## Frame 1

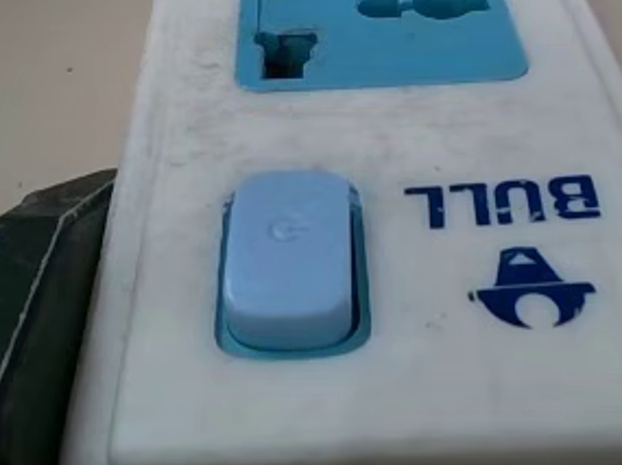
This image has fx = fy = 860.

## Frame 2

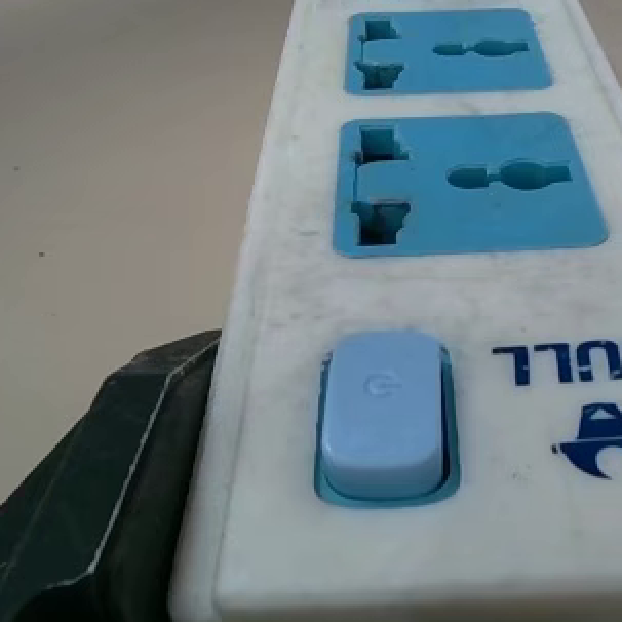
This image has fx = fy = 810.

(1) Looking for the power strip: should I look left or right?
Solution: right
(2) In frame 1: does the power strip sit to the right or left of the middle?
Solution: right
